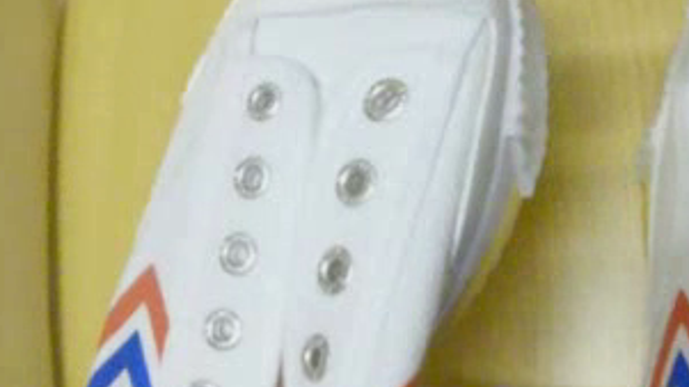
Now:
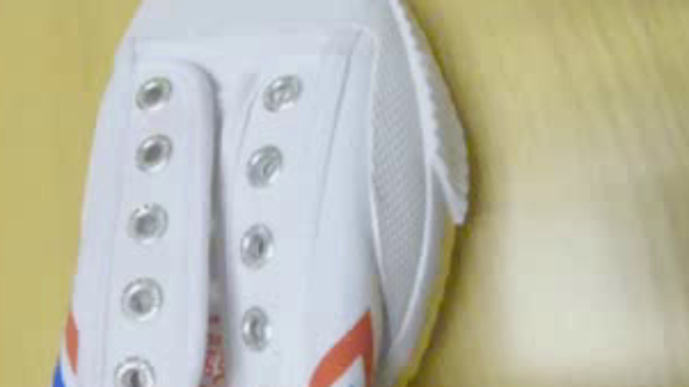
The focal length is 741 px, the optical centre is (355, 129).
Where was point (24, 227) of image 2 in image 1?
hidden
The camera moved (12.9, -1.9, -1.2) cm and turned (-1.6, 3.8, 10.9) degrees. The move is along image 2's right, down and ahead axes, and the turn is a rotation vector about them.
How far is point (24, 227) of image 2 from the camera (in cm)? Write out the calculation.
Match in image 1: hidden, so can't triangulate
Depth ≈ 25.0 cm
